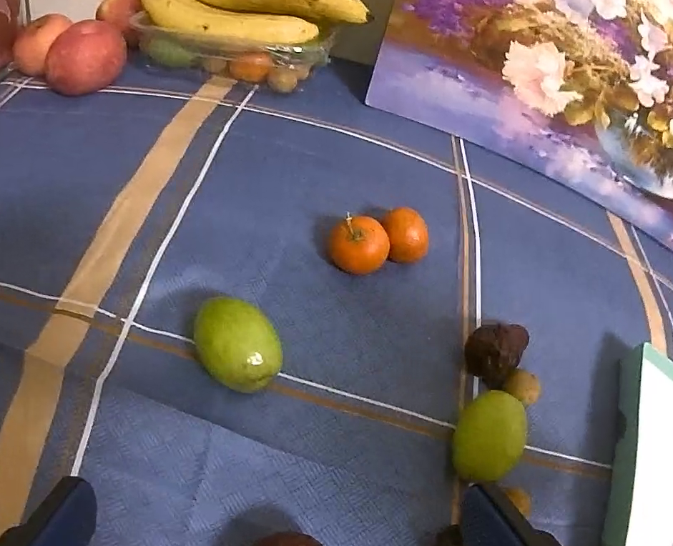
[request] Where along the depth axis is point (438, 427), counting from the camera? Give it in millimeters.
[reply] ~223 mm
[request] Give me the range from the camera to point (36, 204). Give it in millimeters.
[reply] ~243 mm
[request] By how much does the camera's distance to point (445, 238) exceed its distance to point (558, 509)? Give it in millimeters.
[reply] ~99 mm
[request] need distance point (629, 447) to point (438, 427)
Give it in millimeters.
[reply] ~145 mm
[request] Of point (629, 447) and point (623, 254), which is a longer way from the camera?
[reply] point (623, 254)
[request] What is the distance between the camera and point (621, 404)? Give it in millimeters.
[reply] ~264 mm
